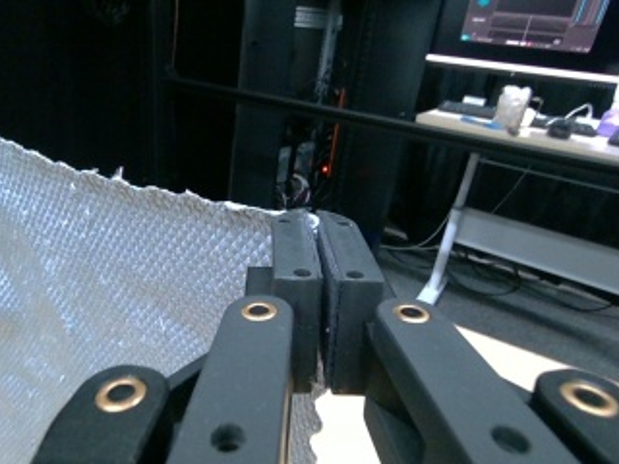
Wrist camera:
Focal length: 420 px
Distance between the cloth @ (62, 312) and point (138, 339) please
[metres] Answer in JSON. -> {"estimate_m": 0.04}
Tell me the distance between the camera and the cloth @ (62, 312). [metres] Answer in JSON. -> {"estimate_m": 0.17}
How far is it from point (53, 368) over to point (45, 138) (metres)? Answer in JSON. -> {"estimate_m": 1.37}
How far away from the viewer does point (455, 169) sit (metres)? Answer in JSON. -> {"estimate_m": 1.91}
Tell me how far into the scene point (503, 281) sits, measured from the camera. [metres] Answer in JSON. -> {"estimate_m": 1.93}
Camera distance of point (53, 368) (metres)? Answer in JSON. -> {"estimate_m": 0.17}
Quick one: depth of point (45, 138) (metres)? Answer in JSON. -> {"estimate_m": 1.27}
